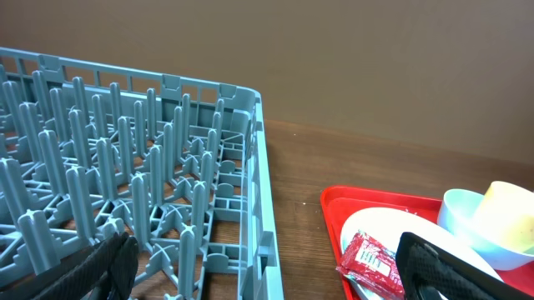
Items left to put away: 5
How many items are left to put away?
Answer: There are 5 items left to put away.
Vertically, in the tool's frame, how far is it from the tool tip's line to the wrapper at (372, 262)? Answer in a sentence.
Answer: Aligning the fingers with the wrapper at (372, 262), as seen in the wrist camera, takes a vertical move of 14.6 cm down.
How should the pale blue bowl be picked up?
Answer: Gently by the rim, keeping it level
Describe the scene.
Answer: A grey dish rack with rows of upright prongs stands on a brown wooden surface at the left. At the right is a red tray holding a white plate, a pale blue bowl with a cream-coloured item in it, and a small red and white packet. Dark gripper fingers show at the bottom edges, and a plain brownish wall is behind.
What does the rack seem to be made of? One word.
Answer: Plastic
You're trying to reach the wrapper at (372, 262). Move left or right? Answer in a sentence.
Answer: Relative to the end effector, the wrapper at (372, 262) falls on the right.
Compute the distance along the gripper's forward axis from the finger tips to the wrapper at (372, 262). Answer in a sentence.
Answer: Depth-wise, along the approach, the wrapper at (372, 262) lies in front of the fingers by 12.1 cm.
